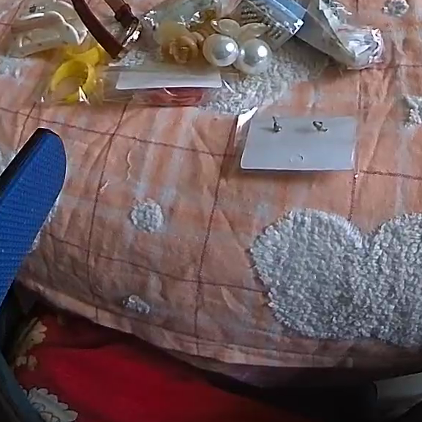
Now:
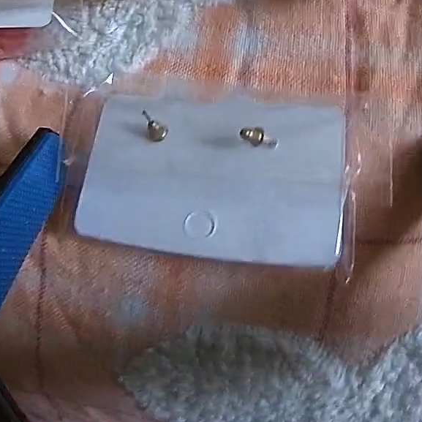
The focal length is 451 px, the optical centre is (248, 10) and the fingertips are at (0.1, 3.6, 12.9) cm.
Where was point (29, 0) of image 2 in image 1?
[206, 76]
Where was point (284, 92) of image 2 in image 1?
[330, 114]
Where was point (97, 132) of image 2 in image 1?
[249, 131]
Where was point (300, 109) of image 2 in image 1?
[337, 117]
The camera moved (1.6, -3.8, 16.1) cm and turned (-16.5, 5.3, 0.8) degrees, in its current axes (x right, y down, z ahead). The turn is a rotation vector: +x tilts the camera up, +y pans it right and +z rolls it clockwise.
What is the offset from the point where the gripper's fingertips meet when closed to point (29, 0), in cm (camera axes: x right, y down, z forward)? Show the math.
In image 1: (206, 76)
Lens distortion: too large to triangulate
Depth: about 13.3 cm
Right of the camera: about -7.0 cm
Down from the camera: about -0.3 cm
Offset = (right, down, depth) - fingertips = (-7.0, -0.3, 13.3) - (0.1, 3.6, 12.9) = (-7.1, -3.9, 0.4) cm
Between the fingers? no
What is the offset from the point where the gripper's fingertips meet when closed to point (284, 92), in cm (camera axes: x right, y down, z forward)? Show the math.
In image 1: (330, 114)
Lens distortion: small
Without the rotation = (330, 114) rotated by (16.5, -5.3, -0.8) degrees = (286, -19)
Parallax in y = -19 - 92 = -111 px
Pixels from centre = -19 - 10 = -29 px
Depth = (focal length * move down - pixels from centre * move ahead) / parallax = (451 * (-3.8) - (-29) * 16.1) / (-111) = (-1713.8 - (-466.9)) / (-111) = -1246.9 / (-111) = 11.2 cm
Right of the camera = (x - centre x) * depth / focal length = (284 - 248) * 11.2 / 451 = 0.9 cm
Down from the camera = (y - centre y) * depth / focal length = (92 - 10) * 11.2 / 451 = 2.0 cm
Offset = (right, down, depth) - fingertips = (0.9, 2.0, 11.2) - (0.1, 3.6, 12.9) = (0.8, -1.6, -1.7) cm
Between the fingers? no
